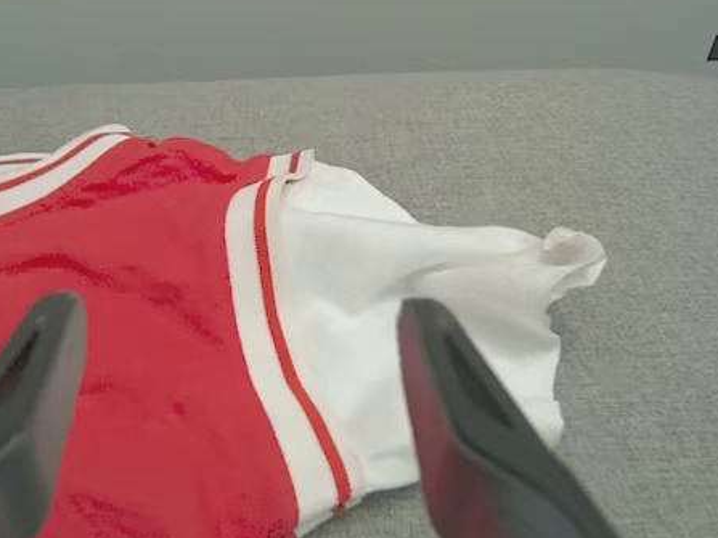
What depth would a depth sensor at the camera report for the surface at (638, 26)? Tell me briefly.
The camera depth at the surface at (638, 26) is 59.2 cm.

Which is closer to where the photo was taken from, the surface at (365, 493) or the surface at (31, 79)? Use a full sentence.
Depth-wise, of the surface at (365, 493) and the surface at (31, 79), the nearer is the surface at (365, 493).

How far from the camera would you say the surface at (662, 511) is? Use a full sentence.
The surface at (662, 511) has a depth from the camera of 20.6 cm.

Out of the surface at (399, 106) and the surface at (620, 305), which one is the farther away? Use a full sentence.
When the surface at (399, 106) and the surface at (620, 305) are compared by camera distance, the farther is the surface at (399, 106).

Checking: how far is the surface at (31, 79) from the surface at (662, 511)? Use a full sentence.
A string stretched from the surface at (31, 79) to the surface at (662, 511) would measure 50.9 cm.

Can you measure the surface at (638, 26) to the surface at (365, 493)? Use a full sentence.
The real-world distance between the surface at (638, 26) and the surface at (365, 493) is approximately 49.7 cm.

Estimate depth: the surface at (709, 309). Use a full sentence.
In this image, the depth of the surface at (709, 309) is roughly 26.8 cm.

